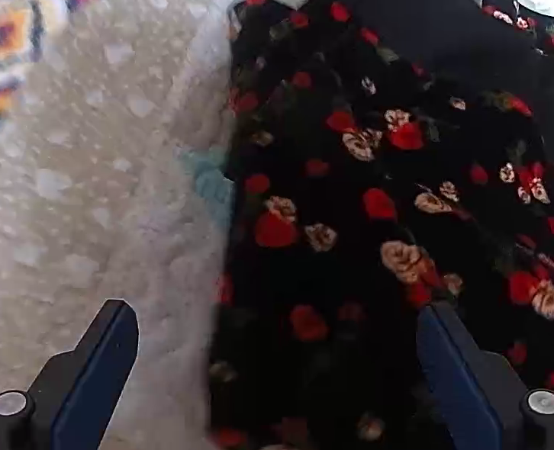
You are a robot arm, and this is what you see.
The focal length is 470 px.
When the surface at (407,194) and the surface at (149,99) are compared by camera distance, the farther is the surface at (149,99).
When the surface at (289,290) and the surface at (187,271) are compared by camera distance, the farther is the surface at (187,271).
When the surface at (240,334) and the surface at (331,56) are compared by camera distance, the farther is the surface at (331,56).
The surface at (93,81) sits 24.8 centimetres from the camera.
